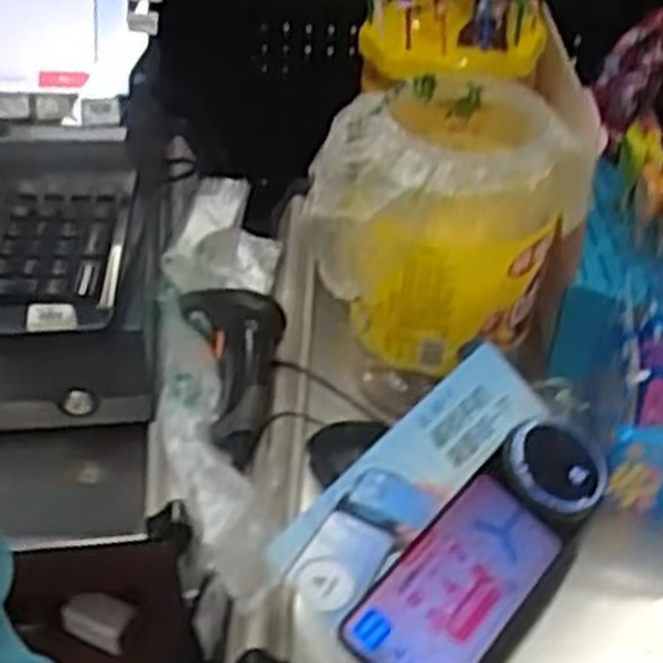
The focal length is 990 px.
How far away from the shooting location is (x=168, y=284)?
824 mm

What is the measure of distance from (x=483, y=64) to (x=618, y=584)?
0.39 m

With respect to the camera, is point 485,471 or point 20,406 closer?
point 485,471

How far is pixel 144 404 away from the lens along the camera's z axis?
75.2cm

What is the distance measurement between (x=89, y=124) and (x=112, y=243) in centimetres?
9.9

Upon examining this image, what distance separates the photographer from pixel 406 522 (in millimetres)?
616

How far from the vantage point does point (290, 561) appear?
1.889 feet

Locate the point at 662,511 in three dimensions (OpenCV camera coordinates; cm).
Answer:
(23.6, 12.8, 70.5)

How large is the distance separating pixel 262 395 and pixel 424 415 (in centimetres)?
14.5

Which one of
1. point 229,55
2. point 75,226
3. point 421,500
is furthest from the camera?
point 229,55

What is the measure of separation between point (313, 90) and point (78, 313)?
1.848 feet

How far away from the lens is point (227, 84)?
1.21 m

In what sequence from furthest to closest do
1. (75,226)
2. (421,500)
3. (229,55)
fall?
(229,55) → (75,226) → (421,500)

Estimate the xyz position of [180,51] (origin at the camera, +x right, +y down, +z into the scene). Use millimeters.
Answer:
(-182, -339, 1189)

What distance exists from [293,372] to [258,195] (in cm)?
51.5

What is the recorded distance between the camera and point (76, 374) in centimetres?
71.0

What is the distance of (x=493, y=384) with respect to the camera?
683 mm

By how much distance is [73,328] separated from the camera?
0.68 metres

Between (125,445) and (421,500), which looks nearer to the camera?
(421,500)

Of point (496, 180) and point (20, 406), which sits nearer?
point (496, 180)

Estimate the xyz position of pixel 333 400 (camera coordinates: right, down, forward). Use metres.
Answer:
(0.001, 0.053, 0.766)

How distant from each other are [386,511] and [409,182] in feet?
0.69

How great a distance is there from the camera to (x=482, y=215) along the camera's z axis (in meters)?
0.66
